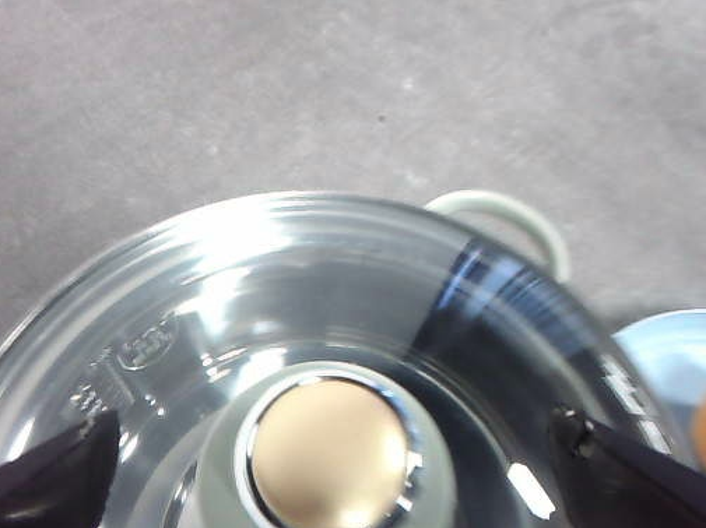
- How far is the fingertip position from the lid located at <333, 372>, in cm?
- 3.5 cm.
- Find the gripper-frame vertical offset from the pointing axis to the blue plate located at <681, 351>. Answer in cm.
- 9.0 cm down.
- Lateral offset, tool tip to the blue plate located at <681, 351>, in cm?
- 20.5 cm right.
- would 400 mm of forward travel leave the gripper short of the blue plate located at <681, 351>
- No.
